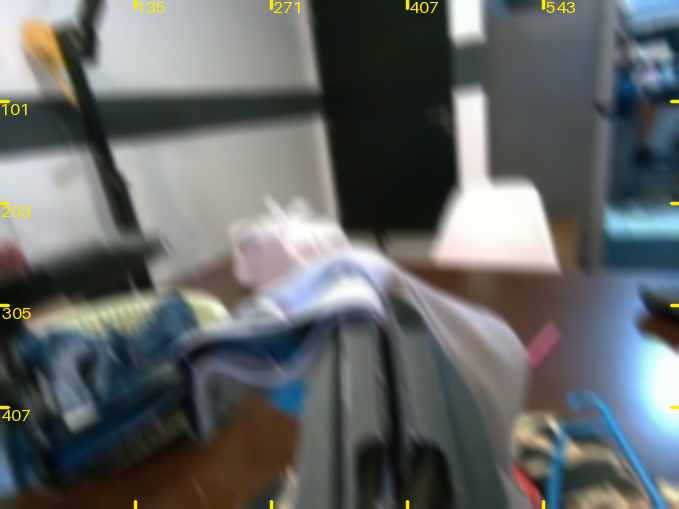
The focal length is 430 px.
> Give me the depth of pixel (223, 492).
I'd estimate 0.387 m.
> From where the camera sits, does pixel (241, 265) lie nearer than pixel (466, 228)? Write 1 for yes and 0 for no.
1
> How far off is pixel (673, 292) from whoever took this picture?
0.532 m, roughly.
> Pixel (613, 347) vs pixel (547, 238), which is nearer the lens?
That's pixel (613, 347).
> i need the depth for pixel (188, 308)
0.602 m, roughly.
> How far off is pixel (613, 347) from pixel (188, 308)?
Roughly 0.551 m in a straight line.
